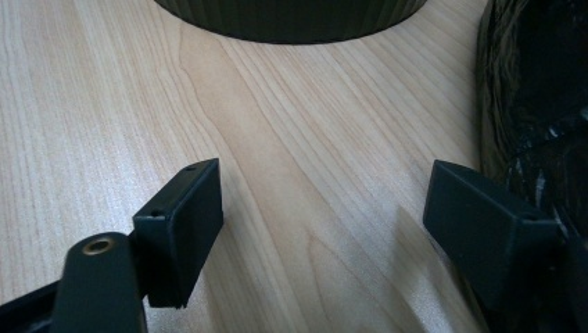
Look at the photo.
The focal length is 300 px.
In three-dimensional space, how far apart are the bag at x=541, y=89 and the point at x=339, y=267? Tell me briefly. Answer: The 3D distance between the bag at x=541, y=89 and the point at x=339, y=267 comes to 3.3 inches.
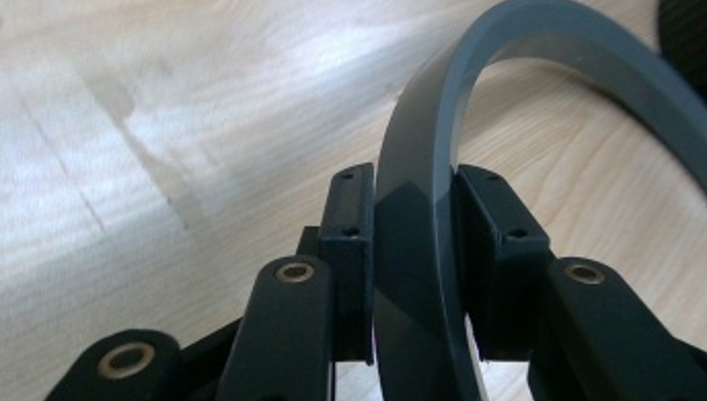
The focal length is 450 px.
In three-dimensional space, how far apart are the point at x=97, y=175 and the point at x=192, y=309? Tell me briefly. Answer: The 3D distance between the point at x=97, y=175 and the point at x=192, y=309 comes to 2.1 inches.
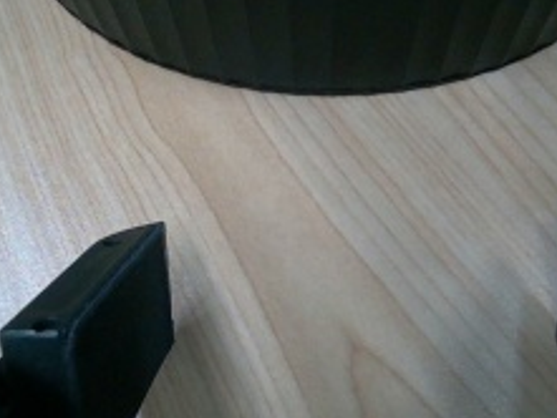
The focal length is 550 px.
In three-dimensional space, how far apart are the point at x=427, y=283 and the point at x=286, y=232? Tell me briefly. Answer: The 3D distance between the point at x=427, y=283 and the point at x=286, y=232 comes to 1.2 inches.
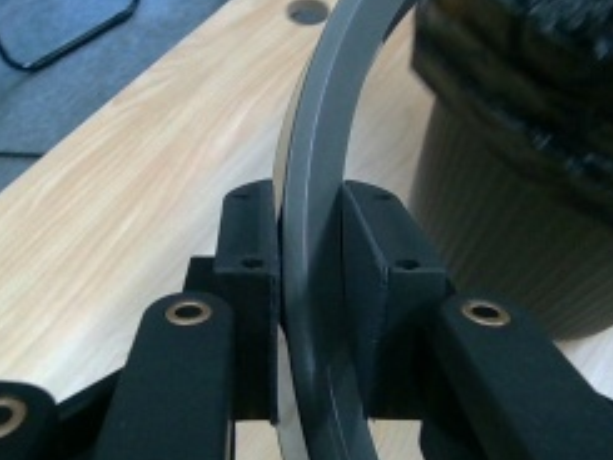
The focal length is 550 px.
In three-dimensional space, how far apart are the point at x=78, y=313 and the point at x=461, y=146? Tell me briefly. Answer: The 3D distance between the point at x=78, y=313 and the point at x=461, y=146 comes to 12.2 inches.
